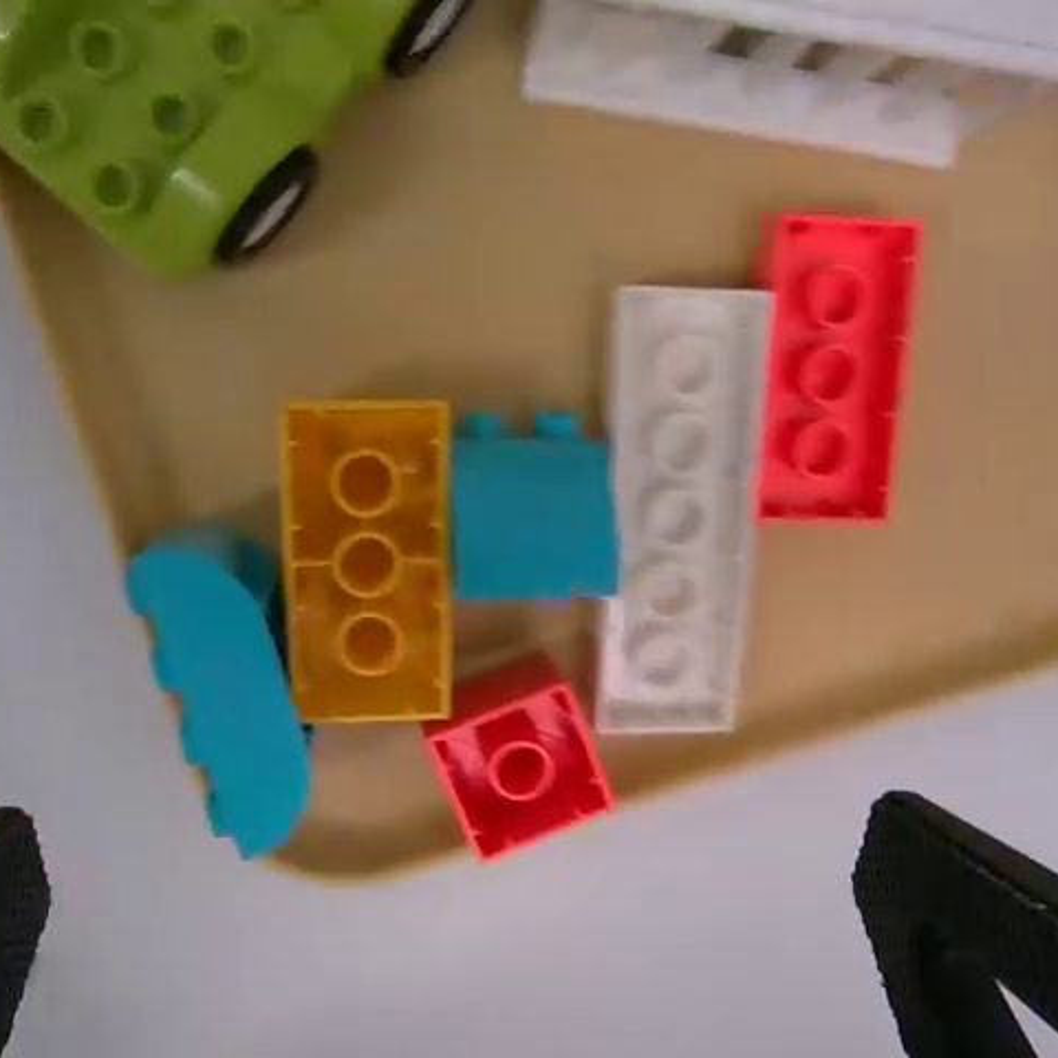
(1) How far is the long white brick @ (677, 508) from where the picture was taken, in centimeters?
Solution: 18.5 cm
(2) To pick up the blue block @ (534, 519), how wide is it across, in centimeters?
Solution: 3.1 cm
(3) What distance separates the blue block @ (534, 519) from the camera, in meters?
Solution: 0.165 m
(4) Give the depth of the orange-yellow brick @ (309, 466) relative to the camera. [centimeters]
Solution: 16.9 cm
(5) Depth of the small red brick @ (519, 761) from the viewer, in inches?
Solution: 7.4 in
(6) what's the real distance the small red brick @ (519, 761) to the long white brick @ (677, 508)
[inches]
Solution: 2.5 in
